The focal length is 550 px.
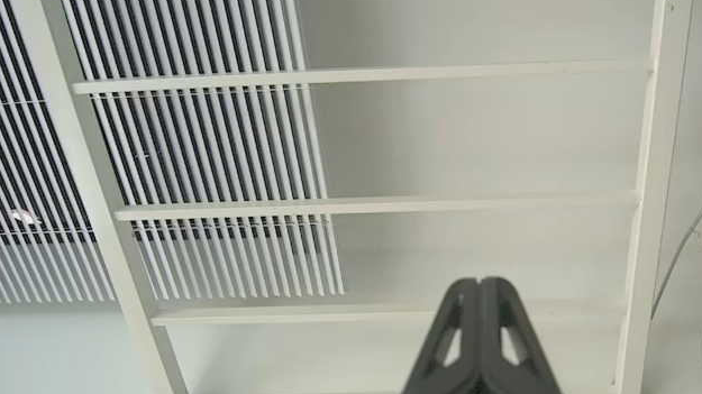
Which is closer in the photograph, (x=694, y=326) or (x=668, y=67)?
(x=668, y=67)

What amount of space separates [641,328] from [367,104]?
64.5cm

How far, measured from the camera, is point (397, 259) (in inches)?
45.81

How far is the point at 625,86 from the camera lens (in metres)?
0.953

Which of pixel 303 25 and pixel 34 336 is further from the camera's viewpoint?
pixel 34 336

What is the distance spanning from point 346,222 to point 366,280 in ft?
0.416

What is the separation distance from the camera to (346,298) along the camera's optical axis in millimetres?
1146

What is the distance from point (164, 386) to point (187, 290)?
18.8 cm

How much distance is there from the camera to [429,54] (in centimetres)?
102.0

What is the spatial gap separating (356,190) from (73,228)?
1.918 ft

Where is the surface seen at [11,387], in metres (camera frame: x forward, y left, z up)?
(1.281, 0.715, -0.409)

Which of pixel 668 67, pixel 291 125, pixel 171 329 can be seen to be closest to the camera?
pixel 668 67

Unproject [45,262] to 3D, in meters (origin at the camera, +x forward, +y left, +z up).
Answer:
(1.298, 0.638, -0.142)

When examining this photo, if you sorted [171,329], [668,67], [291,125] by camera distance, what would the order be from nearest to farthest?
1. [668,67]
2. [291,125]
3. [171,329]

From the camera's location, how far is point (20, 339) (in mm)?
1330

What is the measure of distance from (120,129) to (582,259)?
34.29 inches

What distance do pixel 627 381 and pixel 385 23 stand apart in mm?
778

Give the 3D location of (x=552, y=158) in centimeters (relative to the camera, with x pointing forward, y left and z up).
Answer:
(103.7, -39.3, 7.9)

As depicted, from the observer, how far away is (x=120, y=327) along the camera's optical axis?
1.285 m

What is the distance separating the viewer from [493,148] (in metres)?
1.055

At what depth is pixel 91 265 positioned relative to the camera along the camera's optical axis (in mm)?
1273

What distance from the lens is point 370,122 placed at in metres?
1.091

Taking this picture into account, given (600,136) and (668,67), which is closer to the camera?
(668,67)
